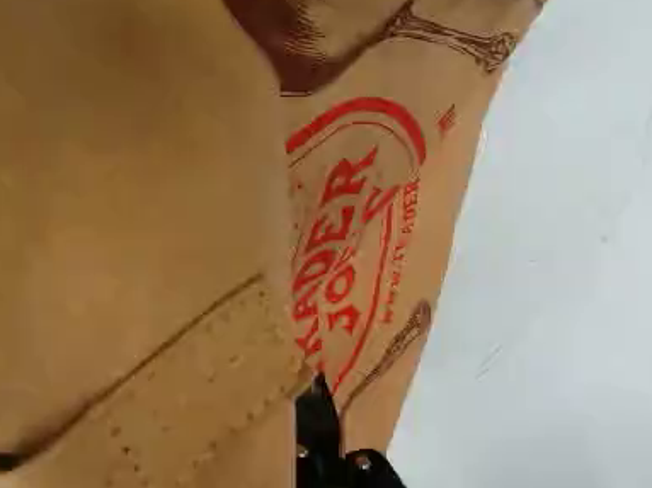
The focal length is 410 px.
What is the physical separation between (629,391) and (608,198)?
191 mm

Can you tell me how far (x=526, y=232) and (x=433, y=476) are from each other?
254 mm

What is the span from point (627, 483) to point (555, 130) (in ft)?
1.215

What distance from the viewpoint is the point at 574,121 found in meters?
0.338

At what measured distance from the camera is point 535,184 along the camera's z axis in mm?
346

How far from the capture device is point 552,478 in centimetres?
42.0

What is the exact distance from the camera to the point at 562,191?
0.350 meters

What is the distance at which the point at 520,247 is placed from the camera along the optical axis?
1.174ft

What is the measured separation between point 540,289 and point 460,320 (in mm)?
70

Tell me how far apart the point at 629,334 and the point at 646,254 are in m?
0.073

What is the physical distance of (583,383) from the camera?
39.7cm

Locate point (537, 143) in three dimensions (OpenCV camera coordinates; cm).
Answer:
(15.6, -7.3, 33.9)

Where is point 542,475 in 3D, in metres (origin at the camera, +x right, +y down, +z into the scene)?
(0.218, 0.235, 0.417)

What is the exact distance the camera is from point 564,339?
383 millimetres

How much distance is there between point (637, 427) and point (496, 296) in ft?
0.695

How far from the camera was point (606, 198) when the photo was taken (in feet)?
1.167

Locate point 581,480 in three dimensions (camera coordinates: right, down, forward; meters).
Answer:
(0.259, 0.243, 0.424)

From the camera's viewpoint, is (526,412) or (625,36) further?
(526,412)

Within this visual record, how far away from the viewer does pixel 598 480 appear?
0.426 m
